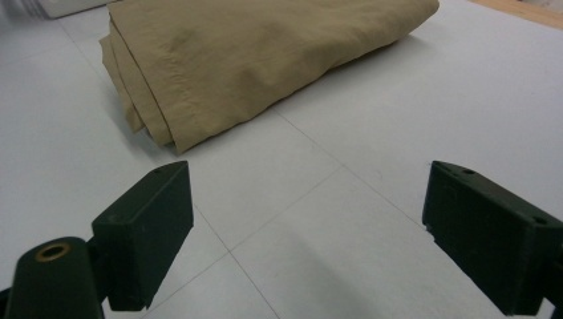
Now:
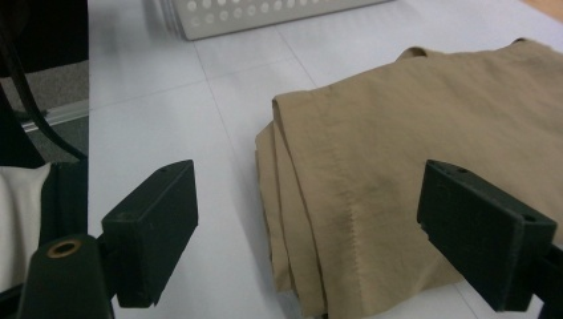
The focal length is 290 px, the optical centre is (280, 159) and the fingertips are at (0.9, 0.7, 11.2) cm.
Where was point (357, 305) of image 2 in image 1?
[195, 124]
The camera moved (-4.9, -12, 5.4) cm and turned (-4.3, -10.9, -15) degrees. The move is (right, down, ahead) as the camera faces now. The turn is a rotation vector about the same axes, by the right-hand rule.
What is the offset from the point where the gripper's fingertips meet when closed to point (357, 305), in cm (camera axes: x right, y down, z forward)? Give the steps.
Same point in image 1: (195, 124)
Lens distortion: small
Without the rotation = (195, 124) rotated by (4.3, 10.9, 15) degrees = (265, 90)
Shift in y = 90 − 305 = -215 px
Pixels from centre = 90 − 159 = -69 px
Depth = (focal length × move down − pixels from centre × move ahead) ÷ shift = (290 × (-12) − (-69) × 5.4) ÷ (-215) = (-3480 − (-372.6)) ÷ (-215) = -3107.4 ÷ (-215) = 14.5 cm
Right of the camera = (x − centre x) × depth ÷ focal length = (357 − 280) × 14.5 ÷ 290 = 3.9 cm
Down from the camera = (y − centre y) × depth ÷ focal length = (305 − 159) × 14.5 ÷ 290 = 7.3 cm
From the fingertips = (right, down, depth) − fingertips = (3.9, 7.3, 14.5) − (0.9, 0.7, 11.2) = (3.0, 6.6, 3.3) cm
Between the fingers? no
